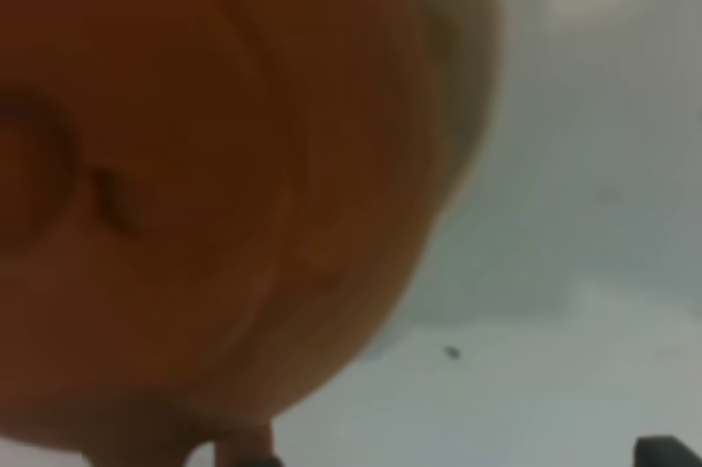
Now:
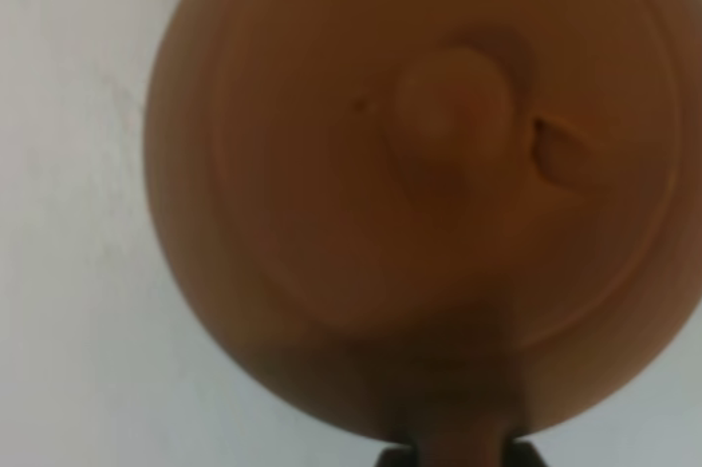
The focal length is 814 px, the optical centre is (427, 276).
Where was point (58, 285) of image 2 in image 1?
out of view
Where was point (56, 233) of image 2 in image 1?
out of view
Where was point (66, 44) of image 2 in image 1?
out of view
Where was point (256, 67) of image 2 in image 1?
out of view
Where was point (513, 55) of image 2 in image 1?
out of view
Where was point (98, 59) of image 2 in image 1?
out of view
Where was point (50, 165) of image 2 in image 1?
out of view
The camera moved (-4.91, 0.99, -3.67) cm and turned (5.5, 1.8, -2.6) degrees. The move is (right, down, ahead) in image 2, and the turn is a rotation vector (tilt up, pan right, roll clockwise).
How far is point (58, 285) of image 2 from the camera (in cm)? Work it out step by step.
Match in image 1: out of view, so can't triangulate
Depth by eye ≈ 19.6 cm
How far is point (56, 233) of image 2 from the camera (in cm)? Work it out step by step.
Match in image 1: out of view, so can't triangulate
Depth by eye ≈ 19.2 cm
